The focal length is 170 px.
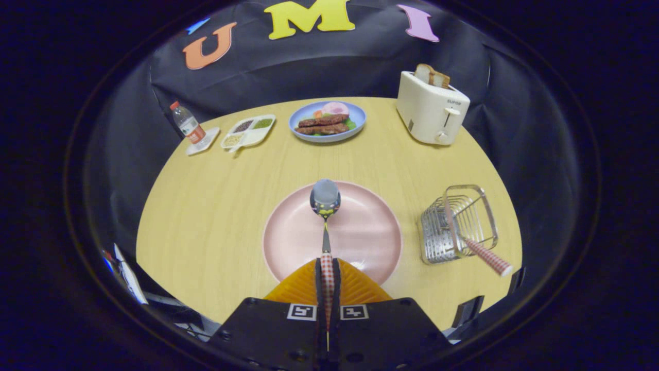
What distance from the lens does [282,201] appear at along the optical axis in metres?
0.250

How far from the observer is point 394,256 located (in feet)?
0.660

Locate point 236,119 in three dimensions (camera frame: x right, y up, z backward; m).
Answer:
(-0.372, 0.302, -0.498)

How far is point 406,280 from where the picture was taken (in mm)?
187

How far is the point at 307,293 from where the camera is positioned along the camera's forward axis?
0.080m

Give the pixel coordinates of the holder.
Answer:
[455, 224]

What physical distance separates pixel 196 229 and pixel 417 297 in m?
0.427

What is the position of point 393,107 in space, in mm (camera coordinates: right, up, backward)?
(203, 320, -482)

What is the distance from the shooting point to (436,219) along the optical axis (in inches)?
7.80

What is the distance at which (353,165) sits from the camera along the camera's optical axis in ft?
1.069

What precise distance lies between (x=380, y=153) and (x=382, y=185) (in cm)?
9.8

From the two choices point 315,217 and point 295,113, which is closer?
point 315,217

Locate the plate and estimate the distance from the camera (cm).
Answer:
[288,232], 23.9 cm

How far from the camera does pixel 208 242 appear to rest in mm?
231

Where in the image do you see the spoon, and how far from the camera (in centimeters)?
(325,206), 17.6 centimeters

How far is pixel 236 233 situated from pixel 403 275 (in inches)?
11.17

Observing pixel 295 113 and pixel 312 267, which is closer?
pixel 312 267

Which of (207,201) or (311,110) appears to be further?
(311,110)

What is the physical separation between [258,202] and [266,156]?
13.6 centimetres

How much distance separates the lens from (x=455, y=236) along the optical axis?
0.133 metres
